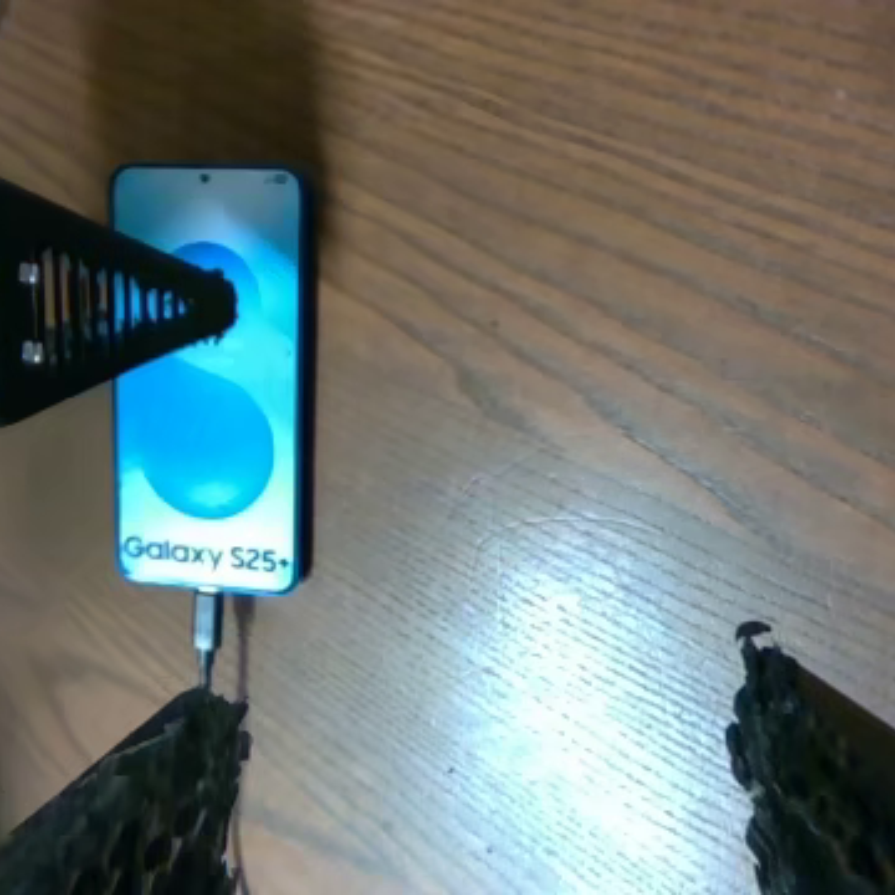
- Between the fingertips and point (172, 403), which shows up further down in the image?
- the fingertips
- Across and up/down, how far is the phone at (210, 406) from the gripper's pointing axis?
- 92 millimetres left; 41 millimetres down
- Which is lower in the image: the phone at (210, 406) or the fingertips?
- the fingertips
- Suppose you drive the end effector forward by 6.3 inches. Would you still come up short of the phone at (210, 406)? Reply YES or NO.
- YES
